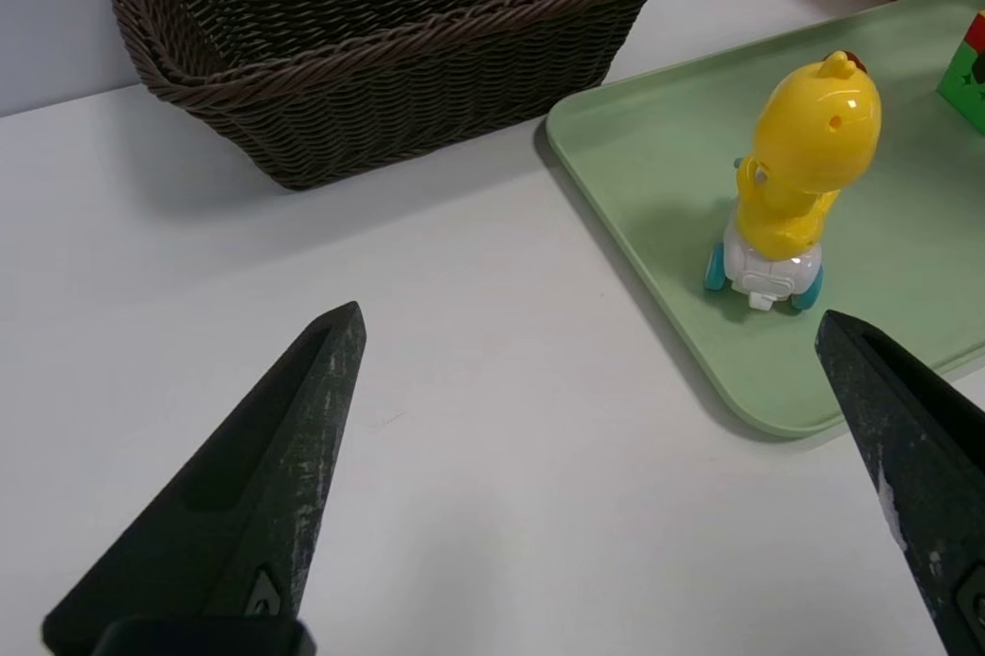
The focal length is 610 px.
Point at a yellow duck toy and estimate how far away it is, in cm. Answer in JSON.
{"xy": [818, 124], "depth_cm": 24.1}
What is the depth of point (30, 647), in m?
0.243
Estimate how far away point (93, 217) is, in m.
0.371
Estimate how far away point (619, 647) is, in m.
0.239
